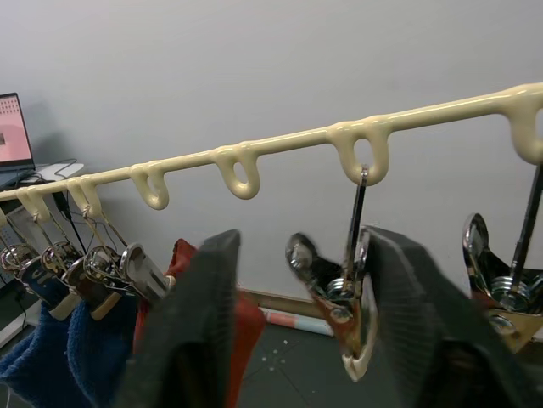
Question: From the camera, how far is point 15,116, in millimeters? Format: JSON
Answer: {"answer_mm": 1011}

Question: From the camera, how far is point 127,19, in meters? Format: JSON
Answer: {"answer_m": 0.85}

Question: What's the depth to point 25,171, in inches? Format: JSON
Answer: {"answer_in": 40}

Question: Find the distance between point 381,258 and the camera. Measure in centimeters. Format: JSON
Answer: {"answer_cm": 9}

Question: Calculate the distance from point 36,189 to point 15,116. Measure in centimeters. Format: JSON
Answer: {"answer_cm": 111}

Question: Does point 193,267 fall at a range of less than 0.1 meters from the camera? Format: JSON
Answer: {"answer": true}

